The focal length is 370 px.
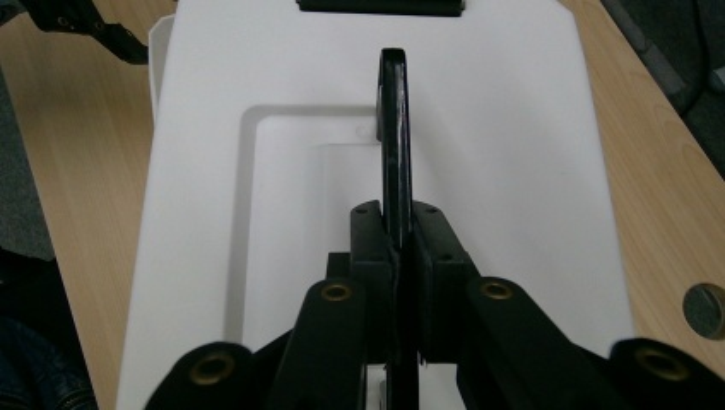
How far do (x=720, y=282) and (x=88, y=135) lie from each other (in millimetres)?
602

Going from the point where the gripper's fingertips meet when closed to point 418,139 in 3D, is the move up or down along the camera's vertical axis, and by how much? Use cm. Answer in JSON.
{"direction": "up", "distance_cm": 3.4}

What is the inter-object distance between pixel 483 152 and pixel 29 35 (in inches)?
19.06

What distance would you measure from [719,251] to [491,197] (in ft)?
1.085

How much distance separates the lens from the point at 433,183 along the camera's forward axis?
0.149 m

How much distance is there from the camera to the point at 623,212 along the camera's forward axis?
342mm

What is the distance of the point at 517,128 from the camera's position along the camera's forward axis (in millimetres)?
161

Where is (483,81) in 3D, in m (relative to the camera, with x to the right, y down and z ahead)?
(0.054, -0.055, 0.165)

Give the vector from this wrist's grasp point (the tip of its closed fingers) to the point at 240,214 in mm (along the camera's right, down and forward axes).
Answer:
(-54, -3, 27)

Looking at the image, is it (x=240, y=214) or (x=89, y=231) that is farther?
(x=89, y=231)

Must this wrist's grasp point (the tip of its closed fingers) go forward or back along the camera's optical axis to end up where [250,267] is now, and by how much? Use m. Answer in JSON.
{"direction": "forward", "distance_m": 0.025}

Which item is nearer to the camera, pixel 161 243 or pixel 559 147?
pixel 161 243

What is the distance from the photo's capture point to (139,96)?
370 mm

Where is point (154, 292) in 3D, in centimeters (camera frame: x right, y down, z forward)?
(-6.8, 2.9, 12.1)

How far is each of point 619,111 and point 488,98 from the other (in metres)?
0.286

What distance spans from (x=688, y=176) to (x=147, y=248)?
1.454 feet

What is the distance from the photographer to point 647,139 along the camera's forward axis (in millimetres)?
357

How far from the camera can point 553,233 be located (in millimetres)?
143

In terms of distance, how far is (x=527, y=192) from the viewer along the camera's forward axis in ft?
0.491

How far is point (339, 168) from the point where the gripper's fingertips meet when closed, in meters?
0.045

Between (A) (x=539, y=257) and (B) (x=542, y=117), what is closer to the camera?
(A) (x=539, y=257)

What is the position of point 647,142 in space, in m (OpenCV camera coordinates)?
(0.276, -0.060, 0.356)

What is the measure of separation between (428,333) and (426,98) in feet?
0.373

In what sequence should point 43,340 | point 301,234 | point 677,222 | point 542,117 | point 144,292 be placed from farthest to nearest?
1. point 43,340
2. point 677,222
3. point 542,117
4. point 301,234
5. point 144,292

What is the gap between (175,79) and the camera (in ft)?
0.506

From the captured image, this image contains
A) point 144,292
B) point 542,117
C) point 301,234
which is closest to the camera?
point 144,292

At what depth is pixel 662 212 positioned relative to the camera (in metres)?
0.341
